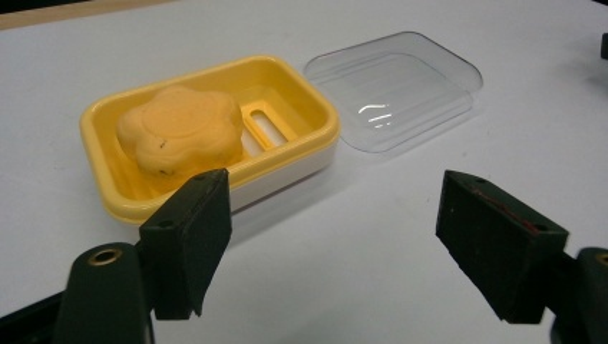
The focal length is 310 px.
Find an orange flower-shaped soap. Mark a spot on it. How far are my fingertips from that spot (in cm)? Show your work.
Where the fingertips would meet: at (330, 192), depth ≈ 11.4 cm
Orange flower-shaped soap: at (178, 132), depth ≈ 15.0 cm
Forward = object depth - fingertip depth = 15.0 - 11.4 = 3.6 cm
Right of the fingertips ≈ -7.0 cm
Down from the fingertips ≈ -2.7 cm
Total distance = √(forward² + right² + down²) = √(3.6² + (-7.0)² + (-2.7)²) = 8.3 cm
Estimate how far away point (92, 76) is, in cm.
24.9
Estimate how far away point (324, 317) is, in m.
0.145
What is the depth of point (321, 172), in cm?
20.0
